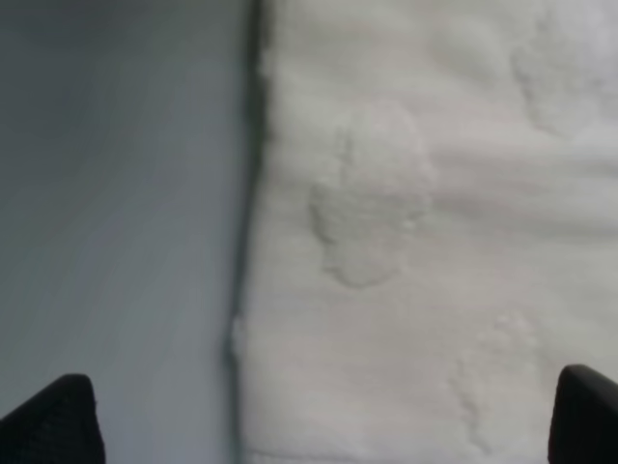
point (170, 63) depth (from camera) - 16 cm
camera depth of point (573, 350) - 17 cm
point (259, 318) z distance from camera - 16 cm
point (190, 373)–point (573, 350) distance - 11 cm
